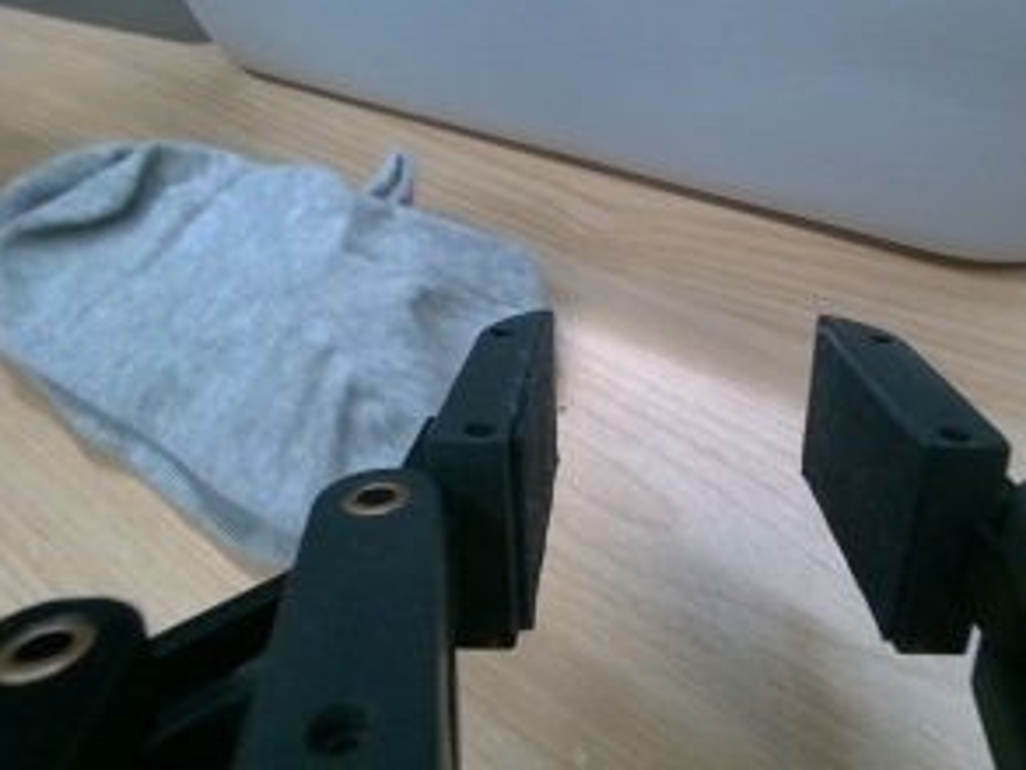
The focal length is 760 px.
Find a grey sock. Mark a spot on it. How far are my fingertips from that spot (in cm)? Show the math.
Where the fingertips would meet: at (682, 393), depth ≈ 11.2 cm
Grey sock: at (239, 309), depth ≈ 17.5 cm
Forward = object depth - fingertip depth = 17.5 - 11.2 = 6.3 cm
Right of the fingertips ≈ -9.7 cm
Down from the fingertips ≈ -1.6 cm
Distance = √(forward² + right² + down²) = √(6.3² + (-9.7)² + (-1.6)²) = 11.7 cm
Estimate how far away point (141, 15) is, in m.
0.316
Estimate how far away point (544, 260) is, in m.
0.183
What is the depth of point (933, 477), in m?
0.070
